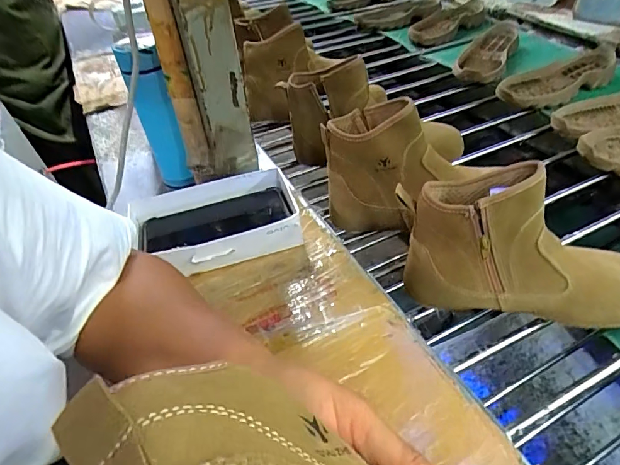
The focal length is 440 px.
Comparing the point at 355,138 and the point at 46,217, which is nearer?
the point at 46,217

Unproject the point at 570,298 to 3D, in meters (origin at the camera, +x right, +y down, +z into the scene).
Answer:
(0.250, 0.063, 0.411)

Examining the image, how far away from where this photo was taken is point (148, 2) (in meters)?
0.466

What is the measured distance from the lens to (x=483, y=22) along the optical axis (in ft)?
3.549

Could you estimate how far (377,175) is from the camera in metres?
0.522

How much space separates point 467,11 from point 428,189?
89.0cm

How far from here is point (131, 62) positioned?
51.1 cm

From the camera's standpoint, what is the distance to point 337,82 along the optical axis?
59.7 cm

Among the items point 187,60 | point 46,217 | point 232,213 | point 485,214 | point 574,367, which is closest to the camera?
point 46,217

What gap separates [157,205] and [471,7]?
97.6cm

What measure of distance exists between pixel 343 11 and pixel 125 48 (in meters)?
0.829

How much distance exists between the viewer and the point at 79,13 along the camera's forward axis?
1327mm

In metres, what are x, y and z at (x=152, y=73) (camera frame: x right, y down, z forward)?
(-0.181, -0.183, 0.507)

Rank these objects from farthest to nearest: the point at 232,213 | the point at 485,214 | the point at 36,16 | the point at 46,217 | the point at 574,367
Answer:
the point at 36,16, the point at 574,367, the point at 232,213, the point at 485,214, the point at 46,217

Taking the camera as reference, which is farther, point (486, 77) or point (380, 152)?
point (486, 77)

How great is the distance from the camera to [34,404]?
223mm

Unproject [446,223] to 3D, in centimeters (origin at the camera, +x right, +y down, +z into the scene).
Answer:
(12.7, -0.9, 40.0)

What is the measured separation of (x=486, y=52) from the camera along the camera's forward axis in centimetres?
94.8

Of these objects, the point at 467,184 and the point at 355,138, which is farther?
the point at 355,138

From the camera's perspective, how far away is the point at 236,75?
47.9cm

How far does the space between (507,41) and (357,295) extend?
789 mm

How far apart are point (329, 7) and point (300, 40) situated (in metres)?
0.602

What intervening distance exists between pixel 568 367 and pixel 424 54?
2.512ft
